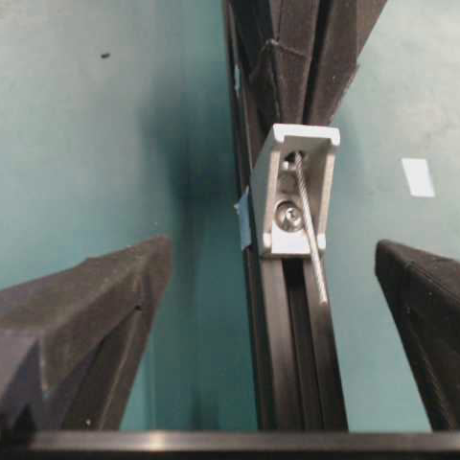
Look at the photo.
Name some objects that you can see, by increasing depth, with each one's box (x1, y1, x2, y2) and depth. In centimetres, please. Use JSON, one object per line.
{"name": "thin metal cable", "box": [295, 152, 328, 306], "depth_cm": 17.5}
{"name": "metal screw", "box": [276, 201, 304, 232], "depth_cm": 17.6}
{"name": "white tape piece", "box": [234, 187, 252, 250], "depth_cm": 19.3}
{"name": "white tape piece", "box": [402, 158, 435, 197], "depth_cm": 24.6}

